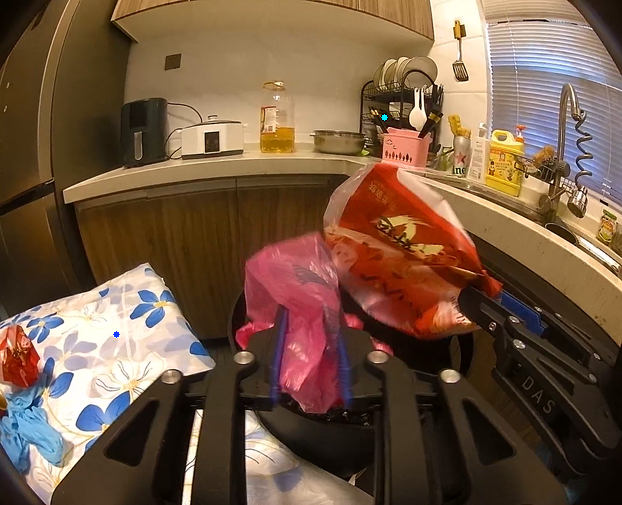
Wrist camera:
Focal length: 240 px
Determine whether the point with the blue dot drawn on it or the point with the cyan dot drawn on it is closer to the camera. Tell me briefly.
The point with the blue dot drawn on it, it seems.

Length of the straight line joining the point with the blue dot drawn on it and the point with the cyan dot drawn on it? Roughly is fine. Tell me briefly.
My estimate is 1329 millimeters.

